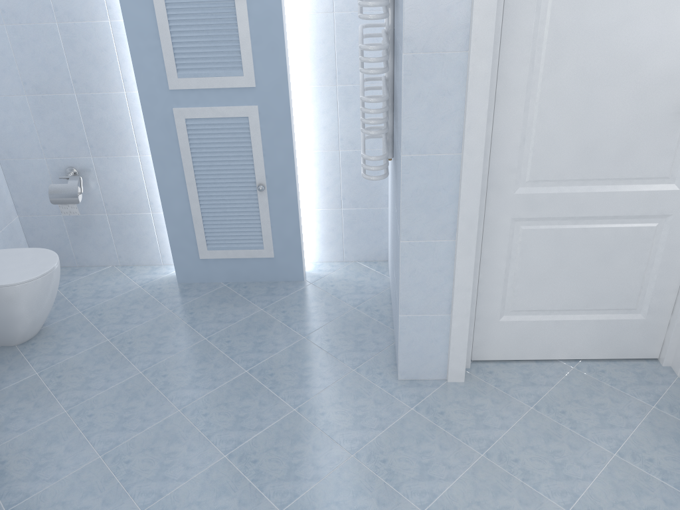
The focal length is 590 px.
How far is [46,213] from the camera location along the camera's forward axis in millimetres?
3277

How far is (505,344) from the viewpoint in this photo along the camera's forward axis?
253cm

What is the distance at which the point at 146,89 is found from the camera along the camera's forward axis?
2.72 m

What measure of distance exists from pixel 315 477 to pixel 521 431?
794 mm

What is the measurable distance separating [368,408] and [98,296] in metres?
1.66

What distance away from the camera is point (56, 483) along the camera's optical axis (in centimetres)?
210

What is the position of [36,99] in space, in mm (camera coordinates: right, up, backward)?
(-1526, 782, -2959)

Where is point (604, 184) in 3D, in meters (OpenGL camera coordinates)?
(0.97, 0.26, -2.16)

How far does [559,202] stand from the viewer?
2.19 metres

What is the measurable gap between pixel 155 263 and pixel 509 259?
2.05 metres

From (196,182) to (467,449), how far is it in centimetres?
178

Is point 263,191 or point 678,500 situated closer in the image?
point 678,500

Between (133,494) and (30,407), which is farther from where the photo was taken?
(30,407)

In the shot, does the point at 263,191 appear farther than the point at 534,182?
Yes

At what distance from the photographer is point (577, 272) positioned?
2.34 metres

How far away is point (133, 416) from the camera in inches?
93.4

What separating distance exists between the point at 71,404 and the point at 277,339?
35.9 inches

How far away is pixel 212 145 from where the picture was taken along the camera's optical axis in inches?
112

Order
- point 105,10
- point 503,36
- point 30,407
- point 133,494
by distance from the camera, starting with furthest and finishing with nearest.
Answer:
point 105,10
point 30,407
point 133,494
point 503,36

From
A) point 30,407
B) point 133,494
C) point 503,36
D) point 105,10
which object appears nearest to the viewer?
point 503,36

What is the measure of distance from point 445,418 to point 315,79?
1.69 meters

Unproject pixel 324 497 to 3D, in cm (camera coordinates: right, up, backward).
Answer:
(-5, -82, -200)

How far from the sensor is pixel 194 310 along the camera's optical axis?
3006mm
